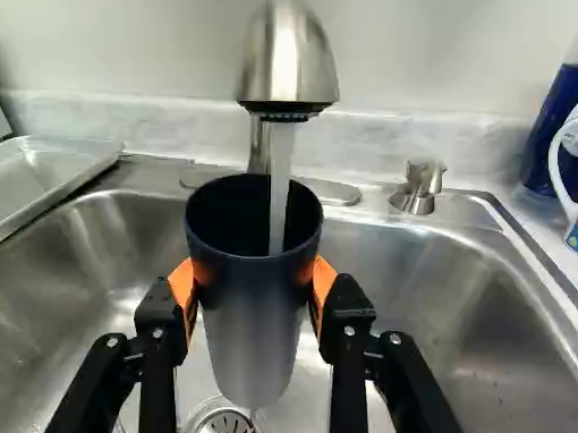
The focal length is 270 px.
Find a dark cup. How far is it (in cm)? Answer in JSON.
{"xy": [254, 293], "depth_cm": 11.6}
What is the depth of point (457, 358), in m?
0.31
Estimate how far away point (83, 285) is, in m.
0.41
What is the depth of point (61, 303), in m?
0.38
